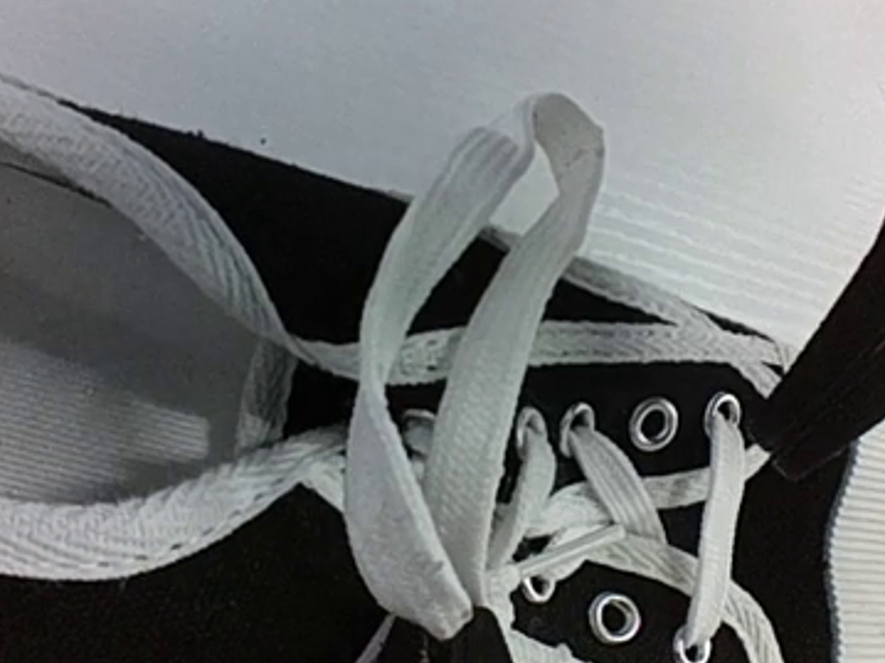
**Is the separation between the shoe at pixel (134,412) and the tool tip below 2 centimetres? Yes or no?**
no

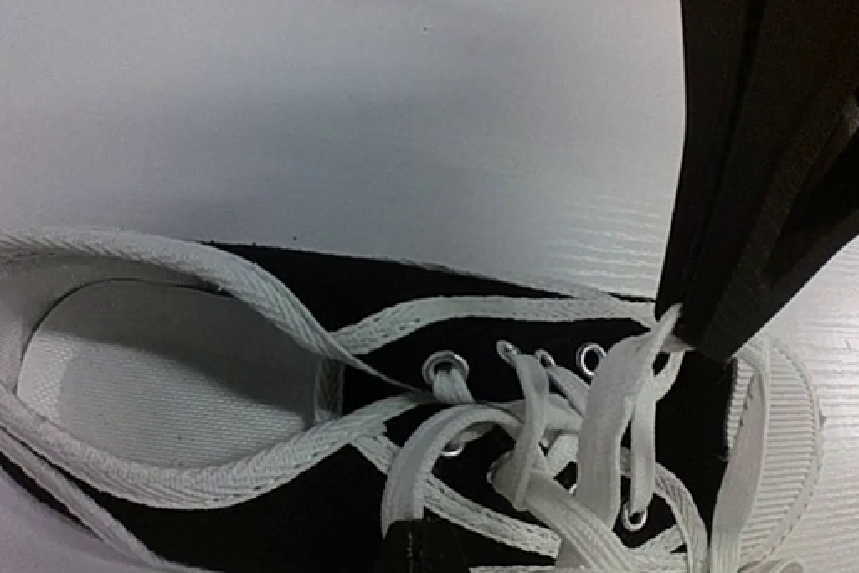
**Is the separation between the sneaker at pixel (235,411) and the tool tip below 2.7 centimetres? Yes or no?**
no

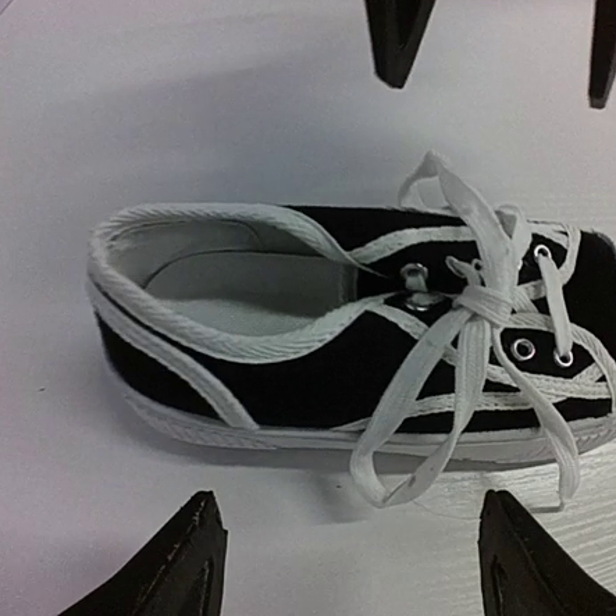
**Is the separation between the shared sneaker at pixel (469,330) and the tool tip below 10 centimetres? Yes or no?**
yes

